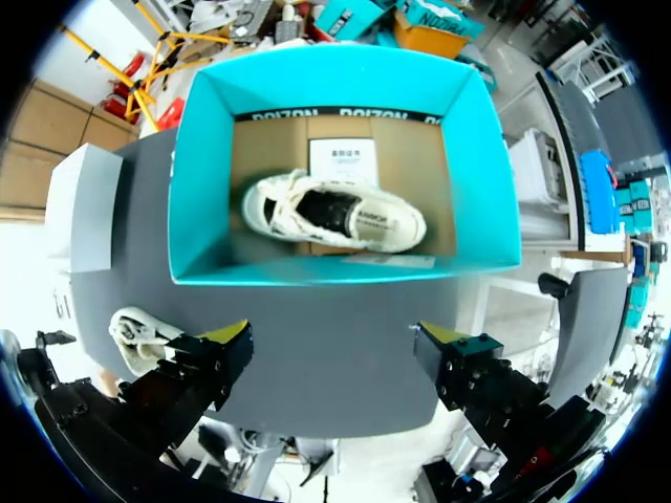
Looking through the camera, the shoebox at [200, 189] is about 0.251 metres away.
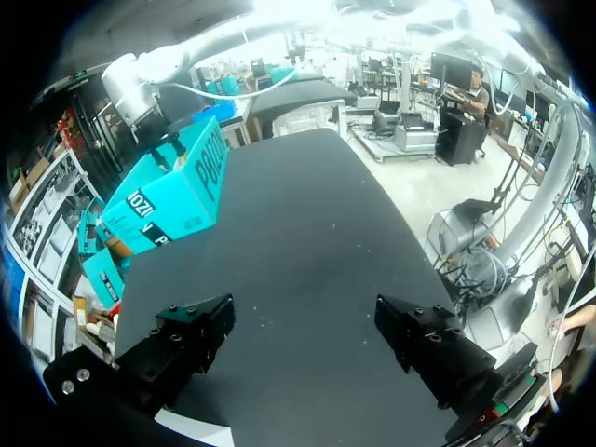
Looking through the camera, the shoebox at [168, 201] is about 0.327 metres away.
